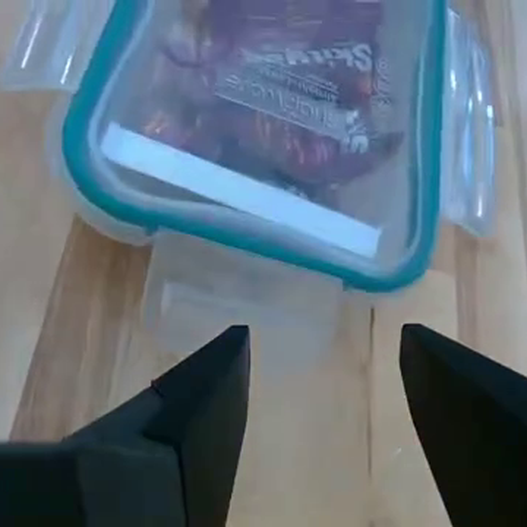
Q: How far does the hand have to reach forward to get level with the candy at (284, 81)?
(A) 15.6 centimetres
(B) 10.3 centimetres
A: A
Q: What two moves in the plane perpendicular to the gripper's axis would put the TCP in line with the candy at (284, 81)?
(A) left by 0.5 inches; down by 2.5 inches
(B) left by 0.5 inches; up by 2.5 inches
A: B
